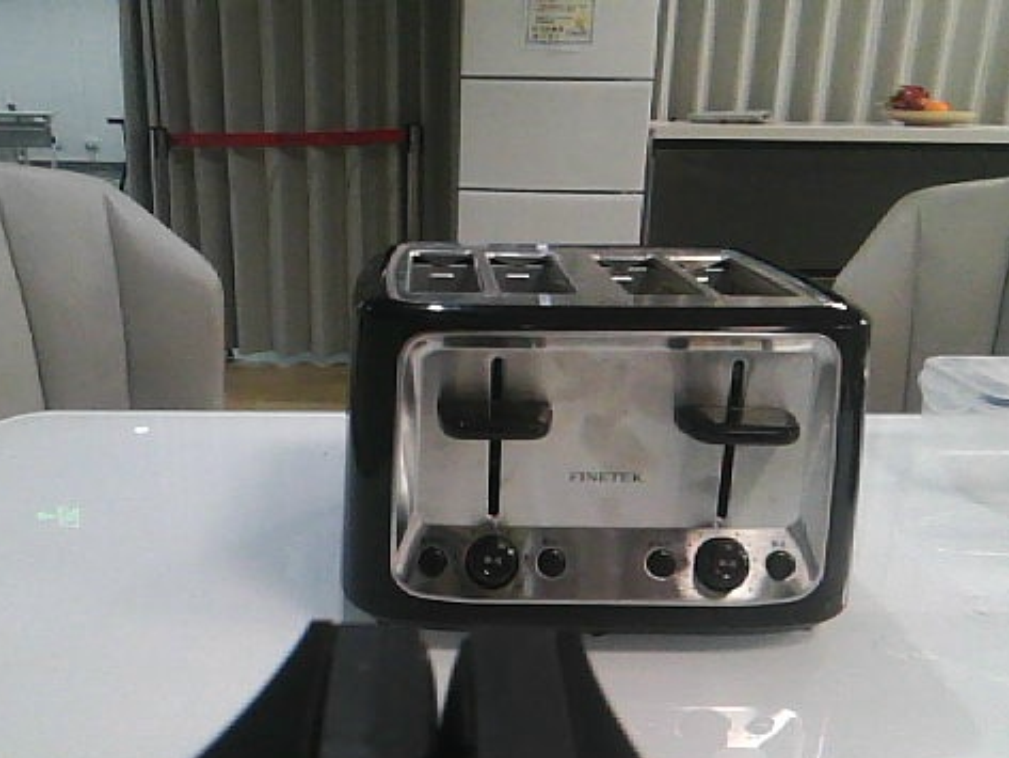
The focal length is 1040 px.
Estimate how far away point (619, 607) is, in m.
0.53
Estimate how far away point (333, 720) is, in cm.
9.6
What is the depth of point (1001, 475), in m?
0.77
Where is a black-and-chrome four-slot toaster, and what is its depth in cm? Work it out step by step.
Location: (613, 438)
Edge pixels: (348, 433), (860, 445)
Size in pixels = √((860 − 348)² + (445 − 433)²) = 512 px
Physical size ≈ 25.3 cm
Depth = focal length × physical size ÷ size in pixels = 1040 × 25.3 ÷ 512 = 51.4 cm
